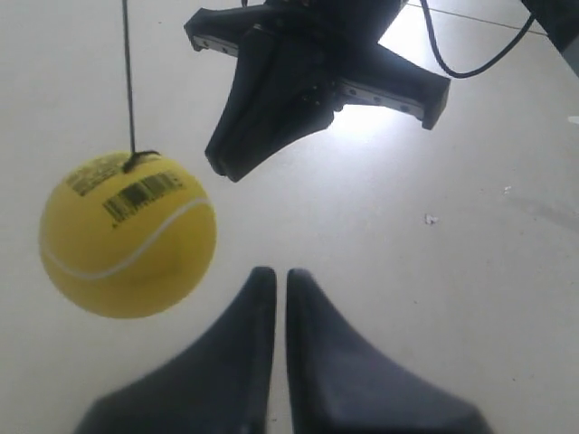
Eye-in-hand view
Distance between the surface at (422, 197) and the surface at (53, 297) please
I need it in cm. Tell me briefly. My estimate is 25.4 cm.
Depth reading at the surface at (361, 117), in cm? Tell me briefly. It's 41.9 cm away.
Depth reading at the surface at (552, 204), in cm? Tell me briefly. Roughly 36.2 cm from the viewpoint.
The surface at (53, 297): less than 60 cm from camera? yep
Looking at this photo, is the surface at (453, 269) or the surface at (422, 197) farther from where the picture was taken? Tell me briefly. Farther: the surface at (422, 197)
